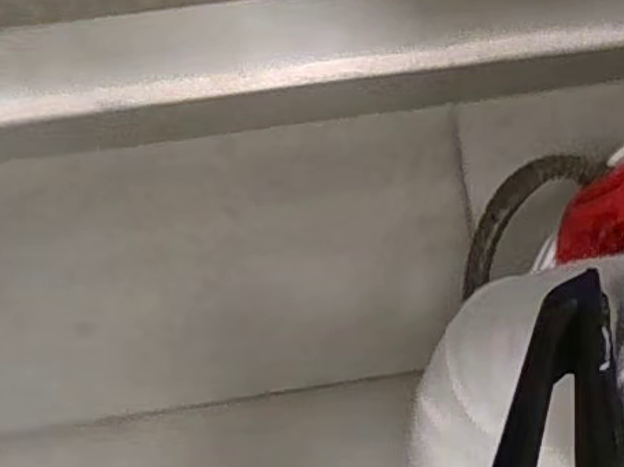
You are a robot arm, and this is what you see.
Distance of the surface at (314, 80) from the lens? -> Estimated at 79.2 cm.
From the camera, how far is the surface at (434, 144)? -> 82.3 cm or so.
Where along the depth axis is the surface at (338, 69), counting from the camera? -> Looks like 77.9 cm.
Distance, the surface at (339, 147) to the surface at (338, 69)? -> 8.4 cm
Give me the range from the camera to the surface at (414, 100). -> Around 82.2 cm.
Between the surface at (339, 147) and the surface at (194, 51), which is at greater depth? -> the surface at (339, 147)
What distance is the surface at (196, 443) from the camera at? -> It's roughly 78.2 cm from the lens.
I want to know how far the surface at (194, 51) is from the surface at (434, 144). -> Straight line: 22.6 cm.
